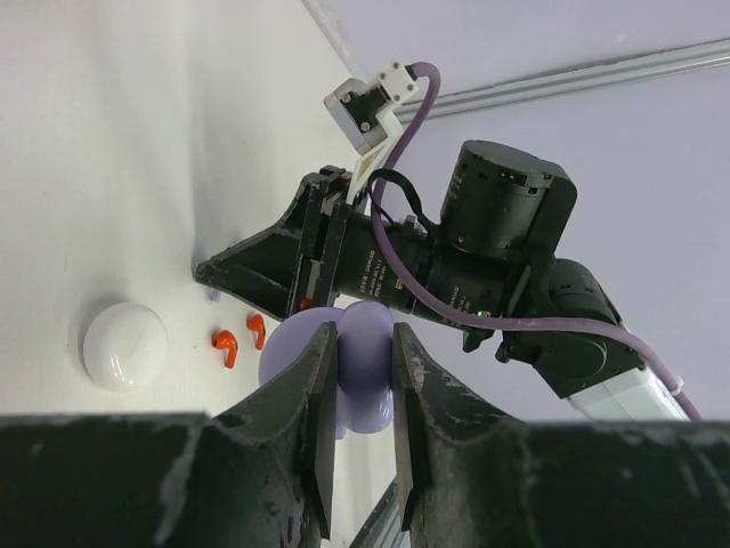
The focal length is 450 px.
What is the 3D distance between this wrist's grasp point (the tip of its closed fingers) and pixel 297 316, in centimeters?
3.3

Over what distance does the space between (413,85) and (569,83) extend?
0.68 m

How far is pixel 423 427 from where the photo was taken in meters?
0.07

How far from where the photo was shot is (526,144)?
82.2 cm

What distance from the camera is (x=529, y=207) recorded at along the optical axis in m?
0.25

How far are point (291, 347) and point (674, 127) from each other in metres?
0.85

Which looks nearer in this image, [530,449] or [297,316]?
[530,449]

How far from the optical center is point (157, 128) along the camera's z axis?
0.986ft

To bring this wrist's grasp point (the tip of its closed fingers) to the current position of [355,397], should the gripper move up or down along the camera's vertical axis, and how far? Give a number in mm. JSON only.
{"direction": "down", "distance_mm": 21}

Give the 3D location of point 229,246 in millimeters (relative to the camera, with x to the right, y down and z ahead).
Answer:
(-118, -22, 369)

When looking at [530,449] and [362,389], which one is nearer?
[530,449]

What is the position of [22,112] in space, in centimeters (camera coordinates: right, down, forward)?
(-16.9, -7.7, 21.2)

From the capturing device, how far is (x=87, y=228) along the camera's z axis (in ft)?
0.79

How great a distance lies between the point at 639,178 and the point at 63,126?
82.4 cm

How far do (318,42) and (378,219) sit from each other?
454 mm

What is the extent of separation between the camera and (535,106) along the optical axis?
2.696 ft

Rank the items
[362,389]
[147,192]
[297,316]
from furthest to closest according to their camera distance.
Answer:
[147,192]
[297,316]
[362,389]

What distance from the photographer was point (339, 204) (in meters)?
0.26

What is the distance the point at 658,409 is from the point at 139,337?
0.33m

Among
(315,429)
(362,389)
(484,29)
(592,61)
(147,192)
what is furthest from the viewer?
(592,61)

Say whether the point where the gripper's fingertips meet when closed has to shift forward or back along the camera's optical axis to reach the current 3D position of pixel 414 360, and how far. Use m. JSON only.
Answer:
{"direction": "back", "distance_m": 0.041}

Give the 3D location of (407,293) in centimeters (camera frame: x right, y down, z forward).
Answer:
(2.3, 1.3, 28.2)

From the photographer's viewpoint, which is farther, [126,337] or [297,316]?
[126,337]

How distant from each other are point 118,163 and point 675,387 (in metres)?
0.38

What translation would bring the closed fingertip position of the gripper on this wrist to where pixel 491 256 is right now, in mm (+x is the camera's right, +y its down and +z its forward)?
(72, -29, 111)

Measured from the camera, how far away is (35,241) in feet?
0.70

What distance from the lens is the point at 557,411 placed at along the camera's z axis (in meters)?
0.78
